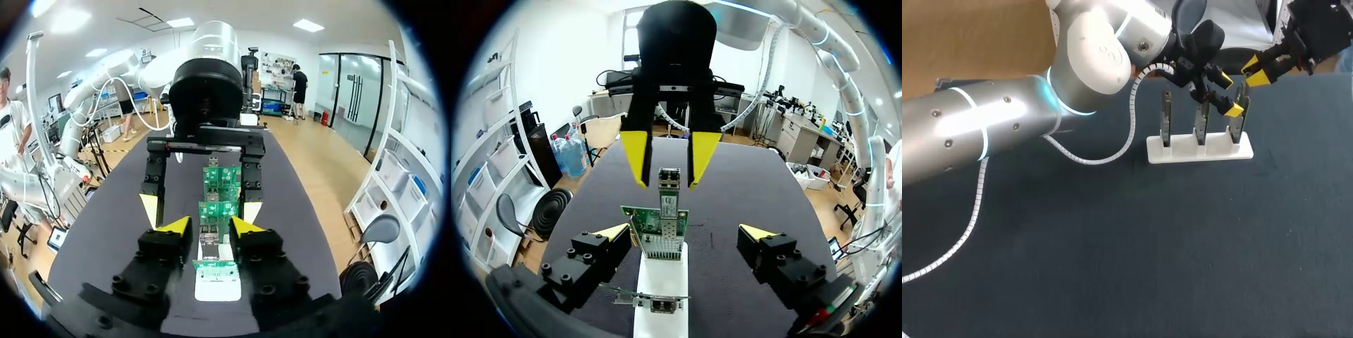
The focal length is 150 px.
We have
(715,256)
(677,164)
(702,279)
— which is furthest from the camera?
(677,164)

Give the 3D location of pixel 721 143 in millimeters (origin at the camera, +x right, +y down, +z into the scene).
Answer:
(155, -116, 575)

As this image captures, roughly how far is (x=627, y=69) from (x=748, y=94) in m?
2.47

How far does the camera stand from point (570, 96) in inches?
61.75

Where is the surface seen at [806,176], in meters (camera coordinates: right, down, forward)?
(1.568, 0.053, 1.407)

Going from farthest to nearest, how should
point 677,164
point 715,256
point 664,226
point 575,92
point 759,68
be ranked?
point 759,68 > point 575,92 > point 677,164 > point 715,256 > point 664,226

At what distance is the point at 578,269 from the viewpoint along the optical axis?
1.74 inches

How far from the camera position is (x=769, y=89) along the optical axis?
2.10 m

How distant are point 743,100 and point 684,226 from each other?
267.7 centimetres

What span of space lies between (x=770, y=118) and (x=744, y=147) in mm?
1909

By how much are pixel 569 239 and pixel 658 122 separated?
2.77 meters

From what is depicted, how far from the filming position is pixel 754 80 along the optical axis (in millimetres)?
2186

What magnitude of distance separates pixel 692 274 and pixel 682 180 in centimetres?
23.5

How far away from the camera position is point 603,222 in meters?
0.27

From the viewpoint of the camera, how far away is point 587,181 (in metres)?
0.35

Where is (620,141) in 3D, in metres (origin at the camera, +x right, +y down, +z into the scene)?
(-0.248, -0.123, 0.541)

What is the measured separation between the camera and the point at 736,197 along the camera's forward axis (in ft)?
1.15

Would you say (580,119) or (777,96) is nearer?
(777,96)

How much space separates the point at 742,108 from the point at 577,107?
2.73 m

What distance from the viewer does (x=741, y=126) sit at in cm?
272.4

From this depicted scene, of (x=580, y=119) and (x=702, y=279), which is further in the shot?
(x=580, y=119)

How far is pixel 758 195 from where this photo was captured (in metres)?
0.36
